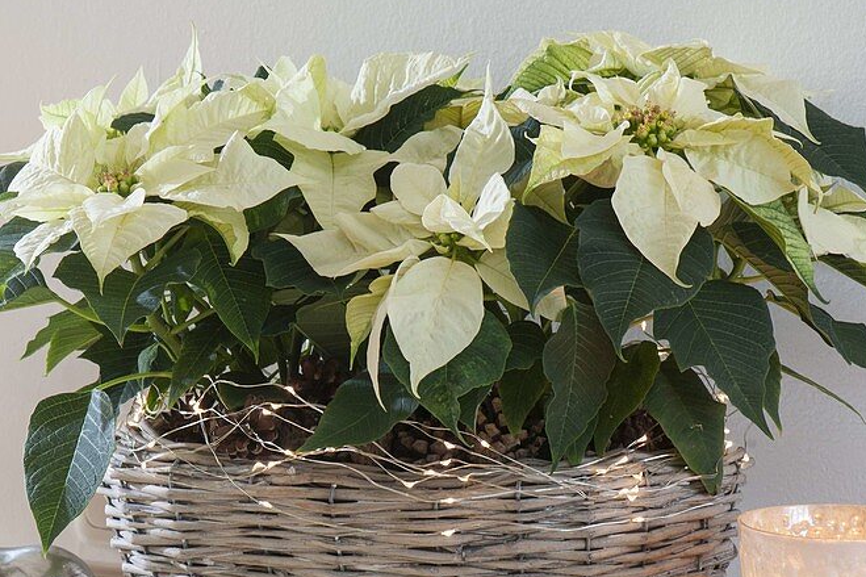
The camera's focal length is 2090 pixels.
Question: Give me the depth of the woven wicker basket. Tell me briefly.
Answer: The woven wicker basket sits about 1099 mm away.

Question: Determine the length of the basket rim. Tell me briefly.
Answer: It measures roughly 329 mm.

